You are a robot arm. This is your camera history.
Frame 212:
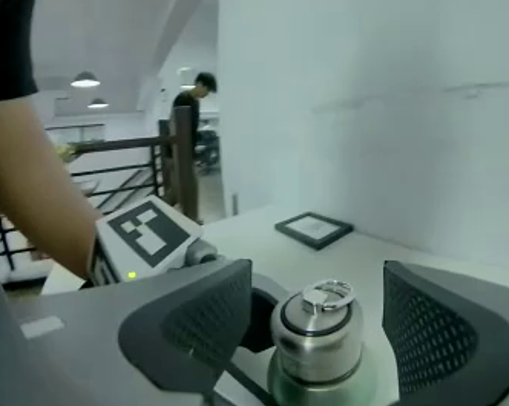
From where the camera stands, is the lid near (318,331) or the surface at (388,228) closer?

the lid near (318,331)

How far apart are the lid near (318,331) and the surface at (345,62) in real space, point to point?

476 millimetres

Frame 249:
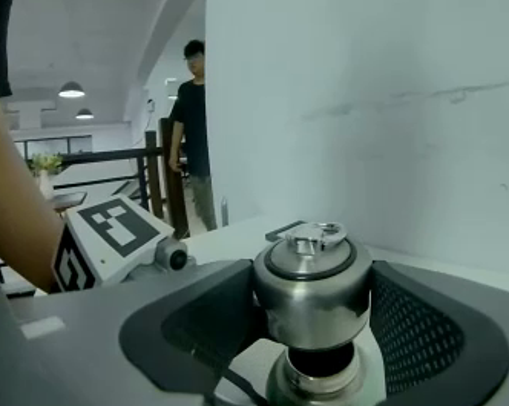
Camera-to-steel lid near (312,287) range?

89 millimetres

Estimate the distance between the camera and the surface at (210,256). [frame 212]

216 millimetres

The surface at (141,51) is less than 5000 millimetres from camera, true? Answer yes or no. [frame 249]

yes

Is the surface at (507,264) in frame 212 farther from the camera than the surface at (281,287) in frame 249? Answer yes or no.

yes

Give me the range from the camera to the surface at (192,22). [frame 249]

2734 millimetres

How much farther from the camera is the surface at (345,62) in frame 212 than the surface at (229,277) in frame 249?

302 millimetres

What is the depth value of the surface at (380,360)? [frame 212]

211 millimetres

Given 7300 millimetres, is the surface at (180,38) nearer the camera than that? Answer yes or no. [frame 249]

yes

